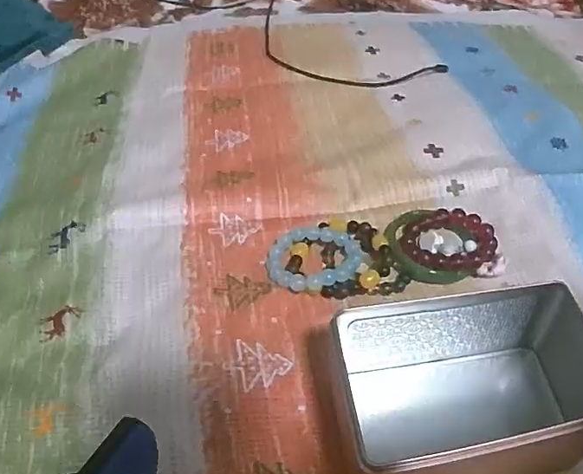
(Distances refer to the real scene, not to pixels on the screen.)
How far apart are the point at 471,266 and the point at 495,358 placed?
0.088m

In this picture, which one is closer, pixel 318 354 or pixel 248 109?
pixel 318 354

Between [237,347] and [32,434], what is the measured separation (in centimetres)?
14.8

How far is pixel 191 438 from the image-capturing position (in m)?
0.286

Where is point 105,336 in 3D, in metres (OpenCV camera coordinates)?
(-0.130, 0.066, 0.347)

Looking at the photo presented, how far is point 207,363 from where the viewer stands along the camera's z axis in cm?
32.5

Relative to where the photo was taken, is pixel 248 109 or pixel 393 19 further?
pixel 393 19

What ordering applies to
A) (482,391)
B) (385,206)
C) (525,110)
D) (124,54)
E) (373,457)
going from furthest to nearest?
1. (124,54)
2. (525,110)
3. (385,206)
4. (482,391)
5. (373,457)

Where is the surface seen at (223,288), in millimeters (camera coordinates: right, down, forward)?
(-49, 36, 375)

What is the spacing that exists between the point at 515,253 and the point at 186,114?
35.7cm

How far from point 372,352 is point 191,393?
11.2 cm

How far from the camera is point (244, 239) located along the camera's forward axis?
413mm

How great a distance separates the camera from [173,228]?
0.423 meters

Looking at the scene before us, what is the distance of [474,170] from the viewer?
1.533 feet

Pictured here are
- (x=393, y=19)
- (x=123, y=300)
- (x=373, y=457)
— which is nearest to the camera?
(x=373, y=457)

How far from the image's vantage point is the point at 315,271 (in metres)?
0.387

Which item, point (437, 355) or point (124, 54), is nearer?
point (437, 355)

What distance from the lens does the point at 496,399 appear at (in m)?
0.299

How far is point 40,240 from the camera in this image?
1.375 feet

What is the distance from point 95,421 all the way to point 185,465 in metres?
0.068

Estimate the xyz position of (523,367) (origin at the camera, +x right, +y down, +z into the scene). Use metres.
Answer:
(0.147, 0.083, 0.310)

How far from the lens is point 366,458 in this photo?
21.8cm

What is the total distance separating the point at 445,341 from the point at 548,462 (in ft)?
0.317
